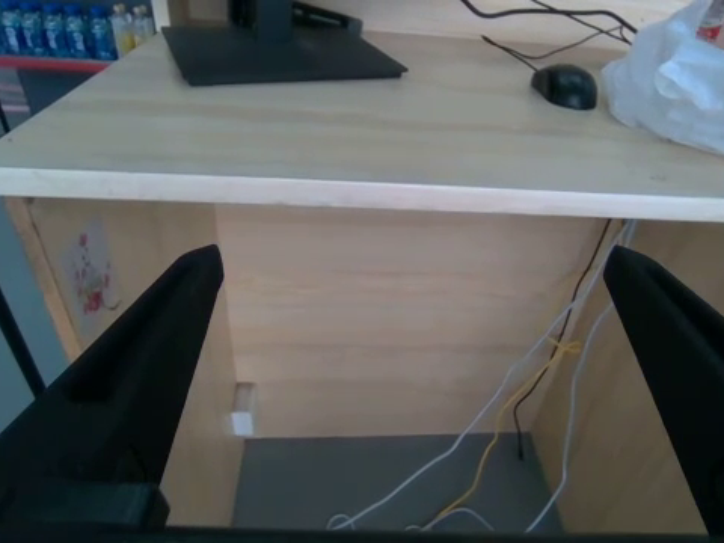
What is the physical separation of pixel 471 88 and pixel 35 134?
38.7 cm

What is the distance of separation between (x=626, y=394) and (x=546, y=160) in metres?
0.682

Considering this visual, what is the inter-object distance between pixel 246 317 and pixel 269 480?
429 mm

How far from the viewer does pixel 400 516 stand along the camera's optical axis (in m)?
1.099

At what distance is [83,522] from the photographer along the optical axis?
0.062m

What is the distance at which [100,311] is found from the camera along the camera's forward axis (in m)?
0.483

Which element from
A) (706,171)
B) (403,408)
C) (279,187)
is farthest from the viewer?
(403,408)

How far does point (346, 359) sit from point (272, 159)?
0.774 m

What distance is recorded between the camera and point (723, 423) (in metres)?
0.083

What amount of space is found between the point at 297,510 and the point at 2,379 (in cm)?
80.1

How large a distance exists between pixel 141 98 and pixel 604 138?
399 mm

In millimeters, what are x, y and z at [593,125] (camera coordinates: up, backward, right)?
(136, -453, 216)

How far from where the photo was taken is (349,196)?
1.103ft

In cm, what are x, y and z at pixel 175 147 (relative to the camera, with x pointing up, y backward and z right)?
(8.8, -35.4, -13.2)

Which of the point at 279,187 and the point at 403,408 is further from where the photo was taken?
the point at 403,408

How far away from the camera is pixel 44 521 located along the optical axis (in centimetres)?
6.2

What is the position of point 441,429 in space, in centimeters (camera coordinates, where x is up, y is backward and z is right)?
(-40.2, -124.0, 20.1)

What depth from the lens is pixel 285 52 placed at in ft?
1.696

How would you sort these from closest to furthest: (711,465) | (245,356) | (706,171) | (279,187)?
(711,465)
(279,187)
(706,171)
(245,356)

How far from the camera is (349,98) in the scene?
457 millimetres

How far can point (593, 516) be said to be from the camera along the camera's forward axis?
0.985 meters

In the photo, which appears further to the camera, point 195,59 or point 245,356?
point 245,356

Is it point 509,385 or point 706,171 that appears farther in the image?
point 509,385
